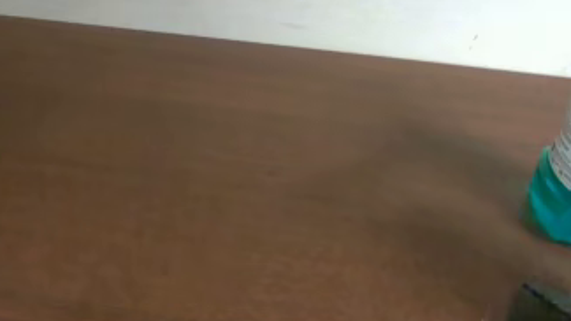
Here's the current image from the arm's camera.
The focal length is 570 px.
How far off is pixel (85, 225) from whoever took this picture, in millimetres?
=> 360 mm
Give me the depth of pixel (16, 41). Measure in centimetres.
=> 58.2 cm
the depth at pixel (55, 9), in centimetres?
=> 62.6 cm
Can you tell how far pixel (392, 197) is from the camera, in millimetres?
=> 417 mm
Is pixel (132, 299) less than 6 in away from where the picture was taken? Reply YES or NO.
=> NO
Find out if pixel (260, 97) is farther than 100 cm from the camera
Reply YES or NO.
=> NO
